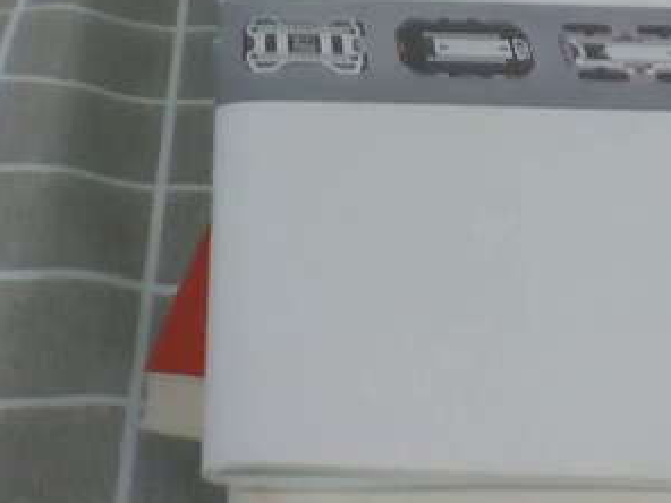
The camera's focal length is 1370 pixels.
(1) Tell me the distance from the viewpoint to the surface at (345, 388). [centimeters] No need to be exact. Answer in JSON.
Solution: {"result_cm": 23}
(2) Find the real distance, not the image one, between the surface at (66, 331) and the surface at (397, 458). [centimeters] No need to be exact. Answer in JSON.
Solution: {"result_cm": 12}
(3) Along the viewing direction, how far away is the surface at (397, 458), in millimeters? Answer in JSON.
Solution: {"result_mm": 216}
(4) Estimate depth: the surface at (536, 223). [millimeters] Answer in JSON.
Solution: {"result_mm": 261}
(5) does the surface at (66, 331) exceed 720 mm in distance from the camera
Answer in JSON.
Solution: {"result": false}
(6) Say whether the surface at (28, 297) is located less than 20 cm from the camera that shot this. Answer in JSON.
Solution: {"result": false}
